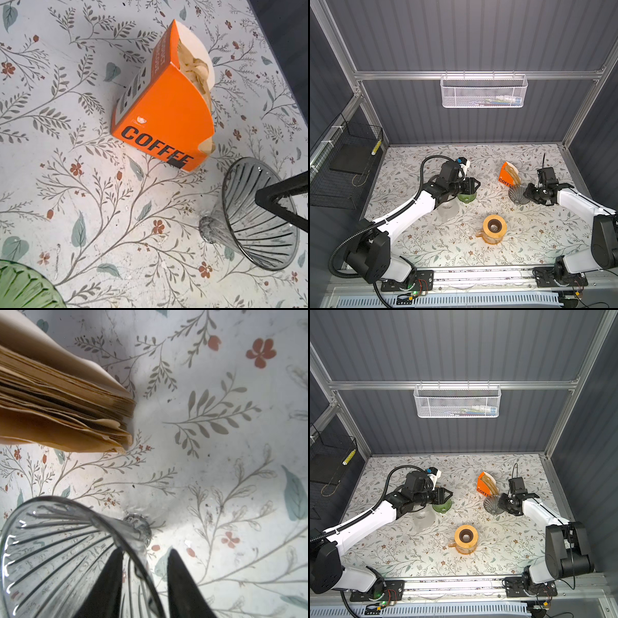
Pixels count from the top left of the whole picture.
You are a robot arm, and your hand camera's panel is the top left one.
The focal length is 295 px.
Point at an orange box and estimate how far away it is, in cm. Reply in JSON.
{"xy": [164, 115], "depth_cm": 29.0}
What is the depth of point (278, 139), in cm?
50.4
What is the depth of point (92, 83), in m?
0.339
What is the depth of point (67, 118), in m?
0.309
